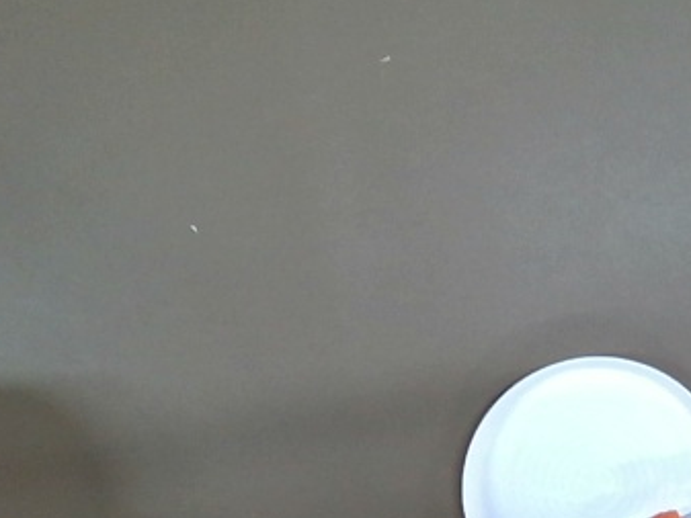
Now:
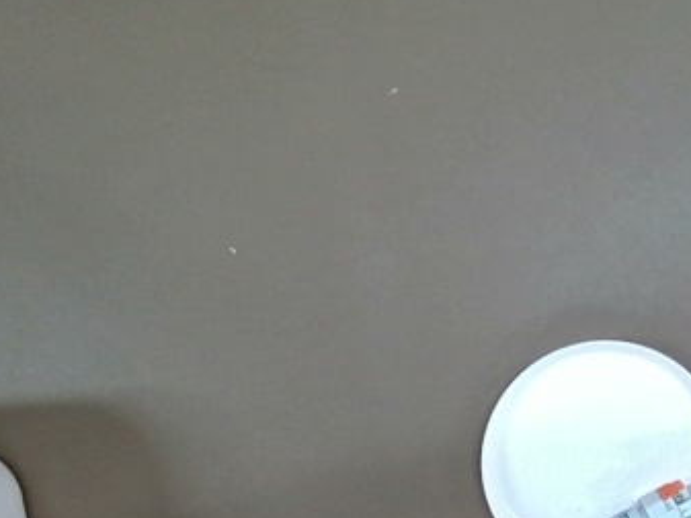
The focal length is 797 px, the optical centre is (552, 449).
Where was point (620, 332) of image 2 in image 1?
[621, 346]
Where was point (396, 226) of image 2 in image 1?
[381, 213]
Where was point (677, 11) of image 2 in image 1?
out of view
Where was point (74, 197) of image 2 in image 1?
[11, 154]
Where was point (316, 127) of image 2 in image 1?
[295, 95]
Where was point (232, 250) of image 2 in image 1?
[193, 228]
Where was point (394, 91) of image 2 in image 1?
[386, 59]
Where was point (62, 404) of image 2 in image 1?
out of view
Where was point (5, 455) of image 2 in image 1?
out of view
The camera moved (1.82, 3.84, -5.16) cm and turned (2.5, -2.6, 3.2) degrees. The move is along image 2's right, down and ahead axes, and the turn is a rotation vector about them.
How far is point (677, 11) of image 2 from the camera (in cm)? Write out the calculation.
In image 1: out of view, so can't triangulate
Depth by eye ≈ 56.2 cm
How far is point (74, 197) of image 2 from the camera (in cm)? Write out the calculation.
In image 1: (11, 154)
Lens distortion: too large to triangulate
Depth by eye ≈ 58.4 cm
